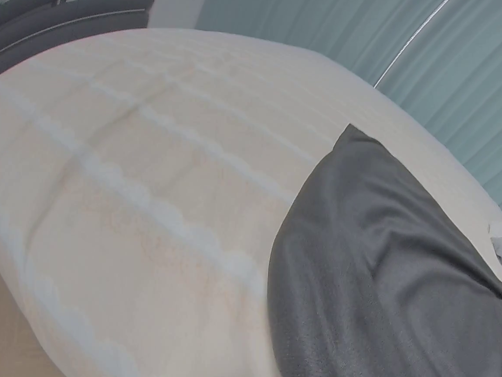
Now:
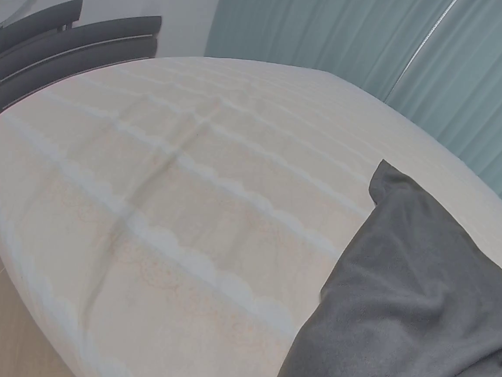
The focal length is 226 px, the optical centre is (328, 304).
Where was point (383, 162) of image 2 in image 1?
[350, 126]
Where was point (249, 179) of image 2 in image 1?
[204, 127]
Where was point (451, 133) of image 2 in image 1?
[439, 122]
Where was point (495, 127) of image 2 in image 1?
[483, 118]
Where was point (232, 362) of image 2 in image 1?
[148, 279]
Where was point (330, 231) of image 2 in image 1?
[279, 175]
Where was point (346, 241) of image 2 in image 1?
[295, 186]
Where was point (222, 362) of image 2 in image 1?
[139, 277]
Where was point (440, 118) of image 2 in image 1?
[428, 105]
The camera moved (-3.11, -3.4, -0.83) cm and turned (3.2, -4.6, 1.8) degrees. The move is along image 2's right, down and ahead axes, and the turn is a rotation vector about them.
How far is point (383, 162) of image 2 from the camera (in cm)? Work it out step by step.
Match in image 1: (350, 126)
Lens distortion: too large to triangulate
Depth ≈ 30.2 cm
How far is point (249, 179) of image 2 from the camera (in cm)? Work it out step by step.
Match in image 1: (204, 127)
Lens distortion: too large to triangulate
Depth ≈ 17.5 cm
